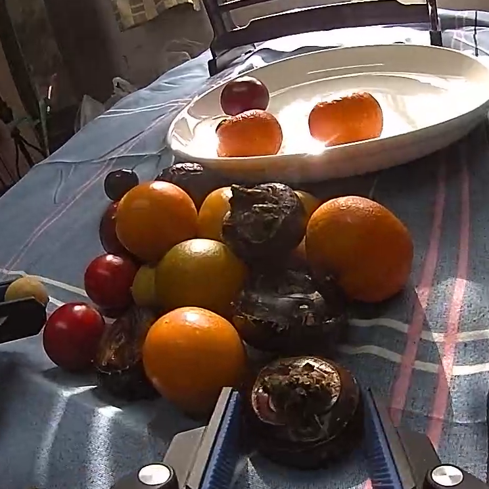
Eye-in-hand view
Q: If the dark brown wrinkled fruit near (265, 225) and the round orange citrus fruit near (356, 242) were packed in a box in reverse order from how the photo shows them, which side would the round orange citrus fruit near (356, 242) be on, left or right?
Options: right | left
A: left
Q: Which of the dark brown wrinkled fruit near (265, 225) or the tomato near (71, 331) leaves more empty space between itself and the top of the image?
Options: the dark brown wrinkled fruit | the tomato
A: the tomato
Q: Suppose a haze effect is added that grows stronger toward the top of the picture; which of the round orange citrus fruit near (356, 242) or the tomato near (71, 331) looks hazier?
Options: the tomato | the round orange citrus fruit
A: the round orange citrus fruit
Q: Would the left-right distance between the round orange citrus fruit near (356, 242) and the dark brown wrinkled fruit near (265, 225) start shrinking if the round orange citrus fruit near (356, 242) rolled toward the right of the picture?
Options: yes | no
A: no
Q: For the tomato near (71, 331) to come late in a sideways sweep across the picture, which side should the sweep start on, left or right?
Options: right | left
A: right
